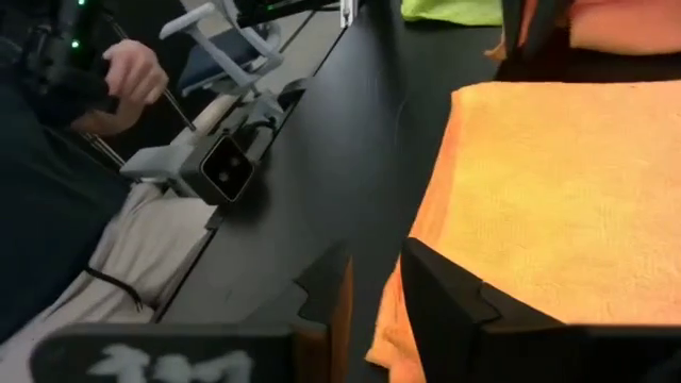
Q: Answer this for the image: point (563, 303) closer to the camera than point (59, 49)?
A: yep
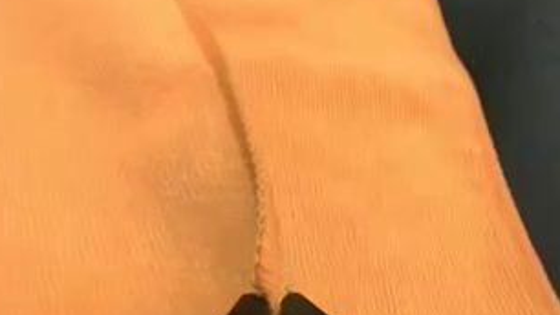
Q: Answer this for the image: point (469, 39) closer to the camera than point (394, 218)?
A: nope
